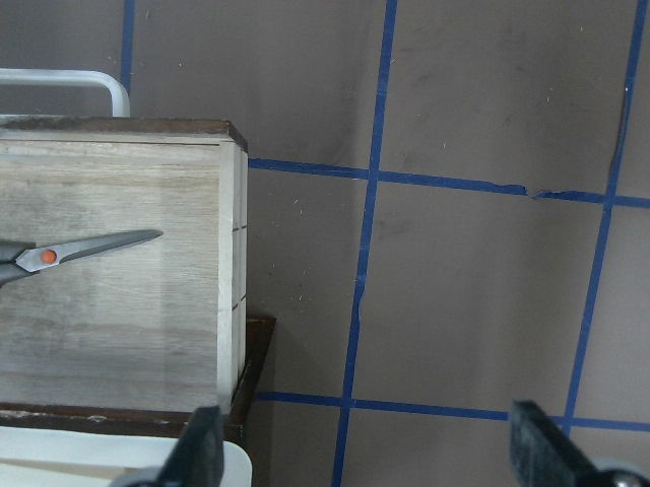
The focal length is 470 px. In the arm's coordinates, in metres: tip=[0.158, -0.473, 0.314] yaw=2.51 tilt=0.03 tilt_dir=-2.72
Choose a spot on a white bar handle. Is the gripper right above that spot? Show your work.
White bar handle: pixel (10, 76)
Where the gripper would land: (337, 277)
Error right in the picture ≈ -0.212 m
Error up in the picture ≈ 0.159 m
Picture right, in the arm's axes = (cos(yaw), sin(yaw)) = (cos(2.51), sin(2.51)) = (-0.807, 0.590)
Picture up, in the arm's axes = (-sin(yaw), cos(yaw)) = (-0.590, -0.807)
Move = error right × picture right + error up × picture up = -0.212 × (-0.807, 0.590) + 0.159 × (-0.590, -0.807) = (0.077, -0.253) m
Target = tip + move = (0.158, -0.473) + (0.077, -0.253) = (0.235, -0.726) m
Distance to move = √(0.077² + (-0.253)²) = 0.264 m
Lined up (within 0.02 m)? 0.264 ≥ 0.02, so no
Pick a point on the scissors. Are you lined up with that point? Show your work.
Scissors: pixel (23, 259)
Where the gripper would land: (337, 277)
Error right in the picture ≈ -0.230 m
Error up in the picture ≈ 0.037 m
Picture right, in the arm's axes = (cos(yaw), sin(yaw)) = (cos(2.51), sin(2.51)) = (-0.807, 0.590)
Picture up, in the arm's axes = (-sin(yaw), cos(yaw)) = (-0.590, -0.807)
Move = error right × picture right + error up × picture up = -0.230 × (-0.807, 0.590) + 0.037 × (-0.590, -0.807) = (0.164, -0.166) m
Target = tip + move = (0.158, -0.473) + (0.164, -0.166) = (0.322, -0.639) m
Distance to move = √(0.164² + (-0.166)²) = 0.233 m
Lined up (within 0.02 m)? 0.233 ≥ 0.02, so no
